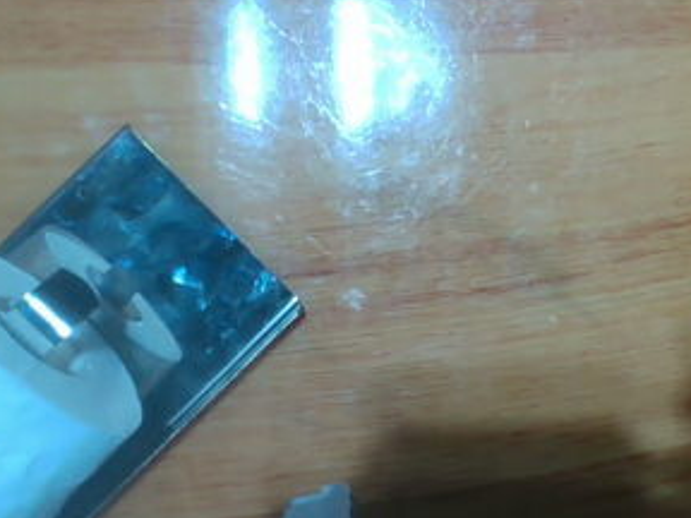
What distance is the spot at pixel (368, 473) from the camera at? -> It's about 0.428 m away.
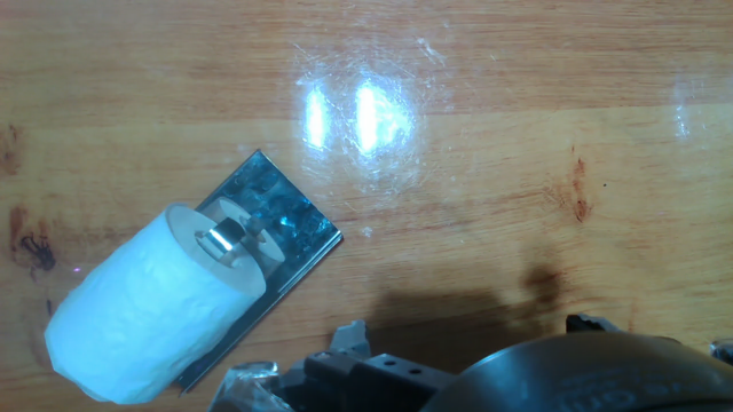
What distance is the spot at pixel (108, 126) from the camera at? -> It's about 0.424 m away.
